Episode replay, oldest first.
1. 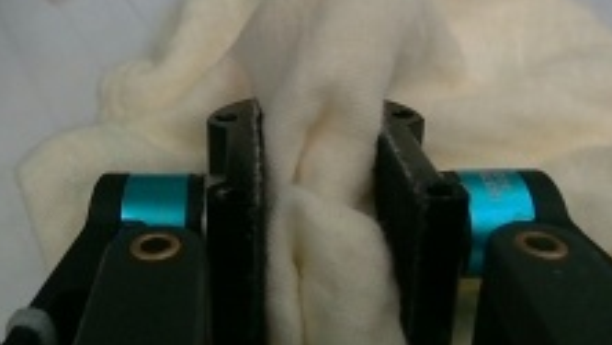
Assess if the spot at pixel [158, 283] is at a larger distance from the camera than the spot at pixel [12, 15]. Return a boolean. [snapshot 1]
False
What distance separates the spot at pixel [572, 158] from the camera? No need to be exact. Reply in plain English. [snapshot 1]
Around 12 centimeters.
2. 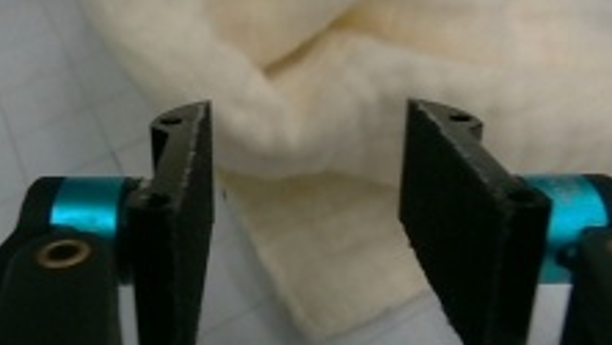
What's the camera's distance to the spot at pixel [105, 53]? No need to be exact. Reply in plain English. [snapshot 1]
Roughly 20 centimeters from the viewpoint.
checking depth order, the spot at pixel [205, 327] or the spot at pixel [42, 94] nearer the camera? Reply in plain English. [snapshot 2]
Should be the spot at pixel [205, 327].
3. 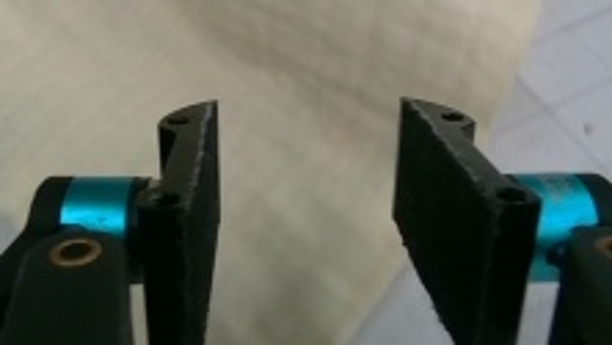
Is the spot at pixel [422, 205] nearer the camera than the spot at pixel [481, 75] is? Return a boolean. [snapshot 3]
True
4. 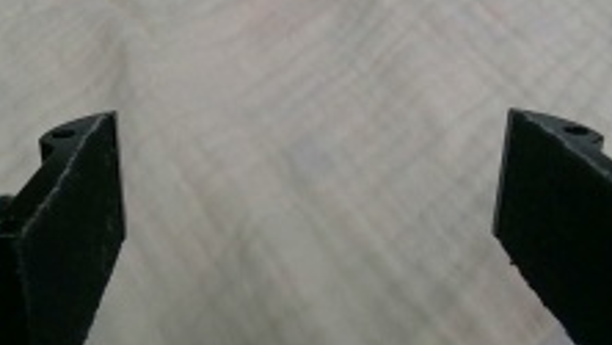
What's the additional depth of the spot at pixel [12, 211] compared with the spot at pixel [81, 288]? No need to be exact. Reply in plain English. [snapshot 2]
My estimate is 9 centimeters.
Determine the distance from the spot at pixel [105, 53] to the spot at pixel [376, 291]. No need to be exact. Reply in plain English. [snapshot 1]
15 centimeters or so.
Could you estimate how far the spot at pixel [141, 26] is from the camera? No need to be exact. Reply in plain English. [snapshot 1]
Roughly 21 centimeters.
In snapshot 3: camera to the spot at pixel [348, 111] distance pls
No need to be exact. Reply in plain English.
Somewhere near 15 centimeters.
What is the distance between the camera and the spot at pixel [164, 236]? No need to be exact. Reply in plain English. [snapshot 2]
Approximately 7 centimeters.
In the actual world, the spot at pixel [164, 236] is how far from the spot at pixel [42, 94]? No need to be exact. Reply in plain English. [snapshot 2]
About 13 centimeters apart.
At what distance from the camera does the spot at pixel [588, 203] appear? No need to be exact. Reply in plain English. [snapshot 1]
11 centimeters or so.
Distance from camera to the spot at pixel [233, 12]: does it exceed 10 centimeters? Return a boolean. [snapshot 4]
True
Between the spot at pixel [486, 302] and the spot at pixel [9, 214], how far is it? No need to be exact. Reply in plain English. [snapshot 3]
The distance is about 11 centimeters.
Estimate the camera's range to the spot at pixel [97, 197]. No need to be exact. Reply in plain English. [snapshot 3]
About 8 centimeters.
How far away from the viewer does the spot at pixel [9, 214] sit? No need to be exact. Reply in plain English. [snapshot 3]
It's 14 centimeters away.
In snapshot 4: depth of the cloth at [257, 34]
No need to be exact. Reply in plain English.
Approximately 20 centimeters.
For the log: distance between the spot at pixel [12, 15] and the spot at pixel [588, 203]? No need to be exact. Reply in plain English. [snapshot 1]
roughly 21 centimeters
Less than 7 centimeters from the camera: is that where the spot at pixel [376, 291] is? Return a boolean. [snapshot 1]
False
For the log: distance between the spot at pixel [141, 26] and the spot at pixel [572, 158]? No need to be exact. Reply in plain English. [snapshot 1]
15 centimeters or so.
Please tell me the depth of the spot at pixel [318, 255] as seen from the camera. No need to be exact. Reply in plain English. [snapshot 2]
I'd estimate 15 centimeters.
